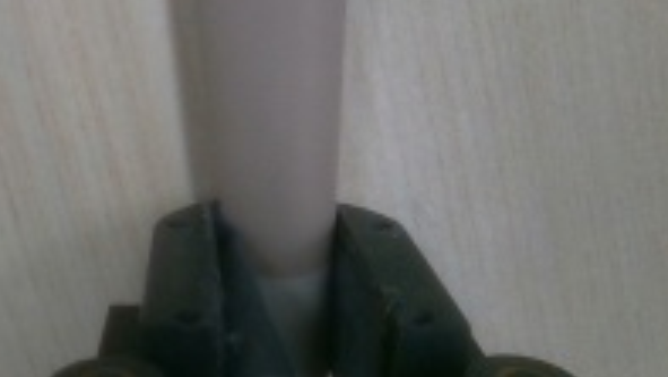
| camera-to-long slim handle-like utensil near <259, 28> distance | 8.6 centimetres. |
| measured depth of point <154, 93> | 10.7 centimetres. |
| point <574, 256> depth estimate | 13.1 centimetres. |
